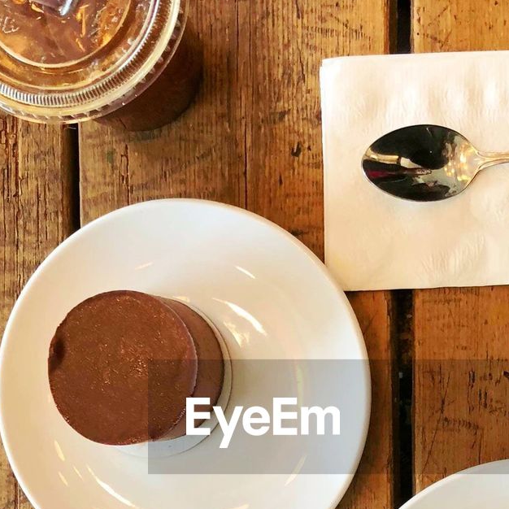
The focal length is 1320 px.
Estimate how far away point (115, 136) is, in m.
0.70
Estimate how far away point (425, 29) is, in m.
0.67
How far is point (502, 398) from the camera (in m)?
0.68
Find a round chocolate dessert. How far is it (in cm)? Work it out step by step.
Position in the image: (132, 367)
Edges: (50, 380), (219, 353)
Apparent size = √((219 − 50)² + (380 − 353)²) = 171 px
Physical size ≈ 8.1 cm
Distance from the camera = focal length × physical size / apparent size = 1320 × 8.1 / 171 = 62.5 cm
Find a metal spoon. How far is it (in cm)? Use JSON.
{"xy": [459, 158], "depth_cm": 66.3}
